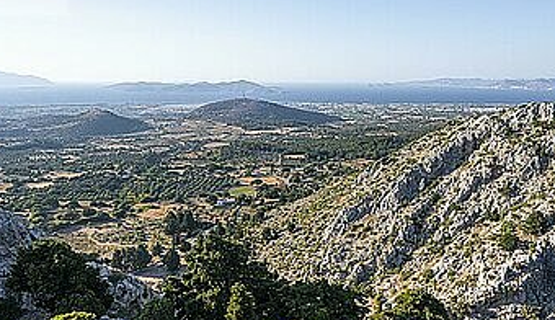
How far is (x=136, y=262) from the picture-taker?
75.5 m

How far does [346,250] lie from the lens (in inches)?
2588

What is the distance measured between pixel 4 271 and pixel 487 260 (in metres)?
40.7

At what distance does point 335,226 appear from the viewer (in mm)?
71882

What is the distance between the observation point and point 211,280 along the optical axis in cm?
3482

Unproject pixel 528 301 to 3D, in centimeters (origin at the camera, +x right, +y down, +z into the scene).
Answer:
(2217, 1249, 4614)

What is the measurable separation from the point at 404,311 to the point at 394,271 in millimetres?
24968

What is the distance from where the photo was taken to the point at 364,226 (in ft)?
225

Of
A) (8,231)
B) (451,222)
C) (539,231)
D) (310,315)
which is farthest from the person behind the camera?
(451,222)

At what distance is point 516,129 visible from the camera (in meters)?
66.1

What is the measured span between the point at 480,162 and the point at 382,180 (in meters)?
15.7

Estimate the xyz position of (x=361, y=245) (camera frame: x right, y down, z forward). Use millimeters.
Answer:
(10350, 10515, 65336)

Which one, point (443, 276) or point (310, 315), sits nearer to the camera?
point (310, 315)

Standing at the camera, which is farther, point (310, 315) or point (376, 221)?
point (376, 221)

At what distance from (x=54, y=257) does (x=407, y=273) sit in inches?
1442

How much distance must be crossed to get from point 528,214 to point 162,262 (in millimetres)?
49461

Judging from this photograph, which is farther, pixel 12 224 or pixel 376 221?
pixel 376 221

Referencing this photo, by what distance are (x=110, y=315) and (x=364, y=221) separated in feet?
133

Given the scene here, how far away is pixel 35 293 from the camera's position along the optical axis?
35.0 metres

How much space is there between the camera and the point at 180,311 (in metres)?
34.5

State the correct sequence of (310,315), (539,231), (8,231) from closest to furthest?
(310,315) < (8,231) < (539,231)

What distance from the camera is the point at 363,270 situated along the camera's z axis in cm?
6205

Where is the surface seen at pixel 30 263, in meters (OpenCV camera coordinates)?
(-15.62, 6.62, 35.26)
